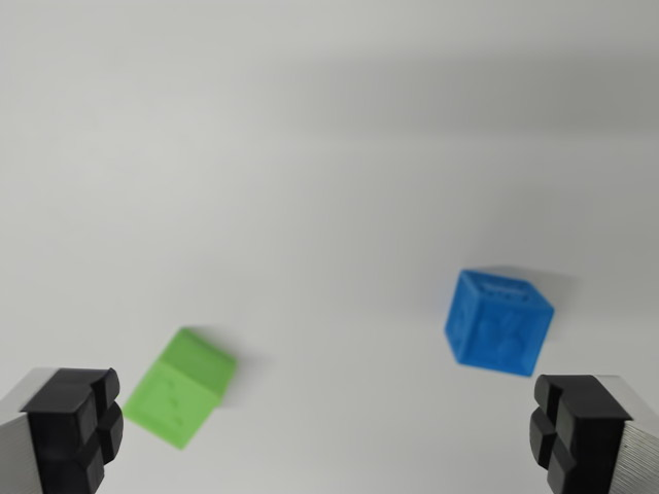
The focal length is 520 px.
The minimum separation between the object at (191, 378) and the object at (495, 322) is 16.9 cm.
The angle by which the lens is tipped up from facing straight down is 16 degrees.
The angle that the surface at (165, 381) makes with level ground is 7 degrees.
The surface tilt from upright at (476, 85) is 90 degrees.
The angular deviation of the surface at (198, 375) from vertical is 1 degree.
